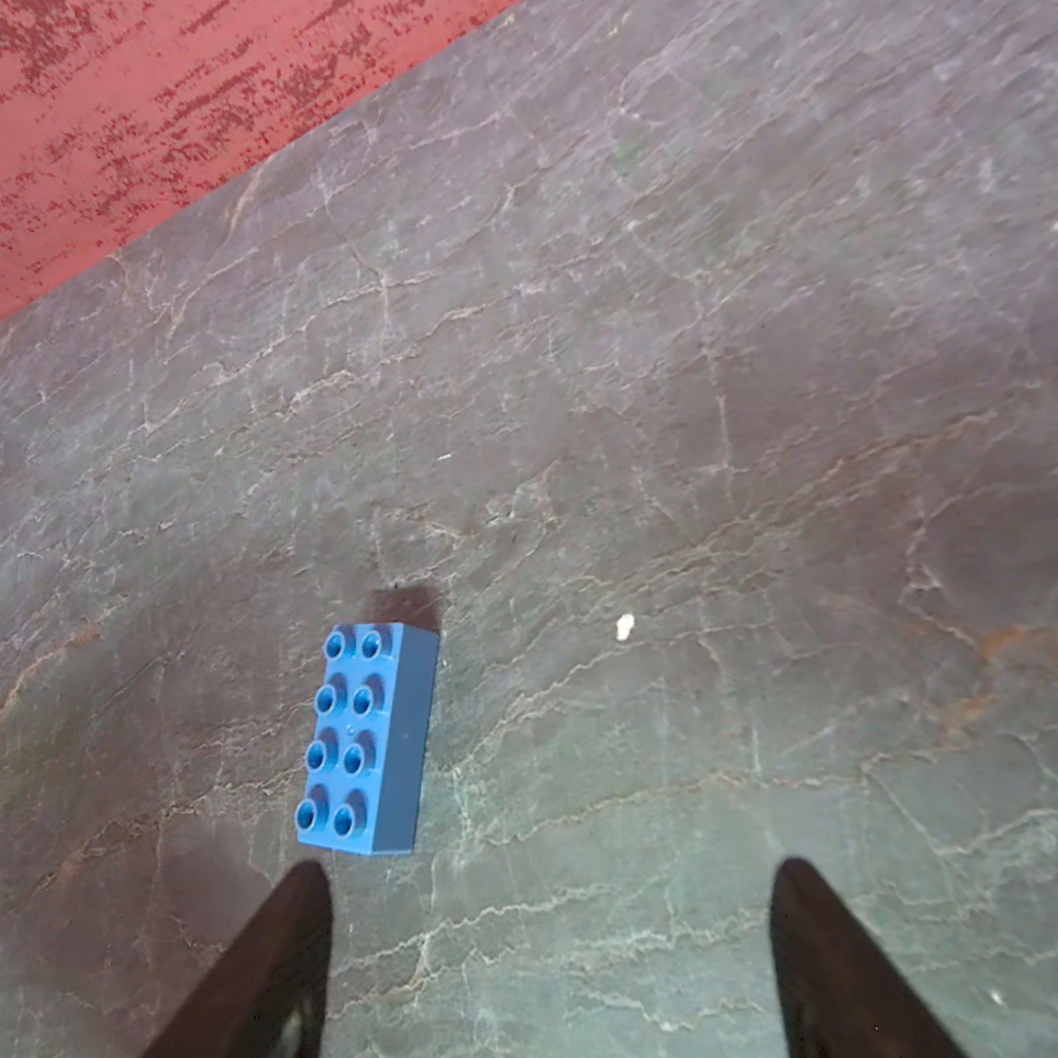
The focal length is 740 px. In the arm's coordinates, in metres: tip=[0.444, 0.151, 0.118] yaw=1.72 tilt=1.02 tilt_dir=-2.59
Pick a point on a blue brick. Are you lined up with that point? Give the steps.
Blue brick: pixel (354, 814)
Going straight down, the gripper lands at: (787, 888)
Error right in the image ≈ -0.118 m
Error up in the image ≈ 0.016 m
Image right, in the arm's axes = (cos(yaw), sin(yaw)) = (cos(1.72), sin(1.72)) = (-0.149, 0.989)
Image up, in the arm's axes = (-sin(yaw), cos(yaw)) = (-0.989, -0.149)
Move = error right * image right + error up * image up = -0.118 * (-0.149, 0.989) + 0.016 * (-0.989, -0.149) = (0.002, -0.119) m
Goal = tip + move = (0.444, 0.151) + (0.002, -0.119) = (0.446, 0.032) m
Distance to move = sqrt(0.002^2 + (-0.119)^2) = 0.119 m
Lined up (within 0.02 m)? 0.119 >= 0.02, so no
